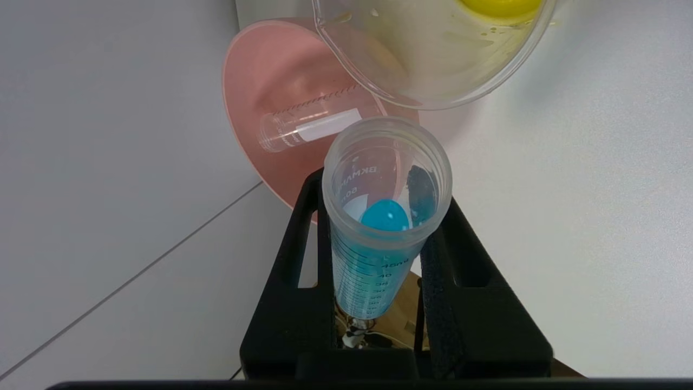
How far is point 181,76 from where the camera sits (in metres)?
0.28

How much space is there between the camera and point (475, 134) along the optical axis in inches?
9.29

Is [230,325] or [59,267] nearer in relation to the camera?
[59,267]

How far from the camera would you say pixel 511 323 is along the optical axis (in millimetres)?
68

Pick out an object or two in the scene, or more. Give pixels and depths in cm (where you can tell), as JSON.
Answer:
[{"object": "beaker", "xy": [433, 71]}, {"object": "empty clear tube", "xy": [309, 125]}, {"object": "pink bowl", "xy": [255, 81], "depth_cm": 25.6}]

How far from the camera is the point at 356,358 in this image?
0.06 meters

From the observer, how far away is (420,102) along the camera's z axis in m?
0.12

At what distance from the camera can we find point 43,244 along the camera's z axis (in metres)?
0.25

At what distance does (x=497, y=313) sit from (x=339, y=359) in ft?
0.11

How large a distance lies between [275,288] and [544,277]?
0.26m

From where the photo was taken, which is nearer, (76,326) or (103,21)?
(103,21)

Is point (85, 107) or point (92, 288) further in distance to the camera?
point (92, 288)

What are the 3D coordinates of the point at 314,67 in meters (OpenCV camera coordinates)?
(-0.021, -0.092, 0.257)

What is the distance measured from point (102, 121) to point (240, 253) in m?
0.26

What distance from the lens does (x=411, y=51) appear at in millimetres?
228

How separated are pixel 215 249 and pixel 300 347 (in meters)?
0.39

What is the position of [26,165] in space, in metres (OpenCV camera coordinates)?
(-0.203, -0.017, 0.222)

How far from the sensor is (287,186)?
0.938 ft
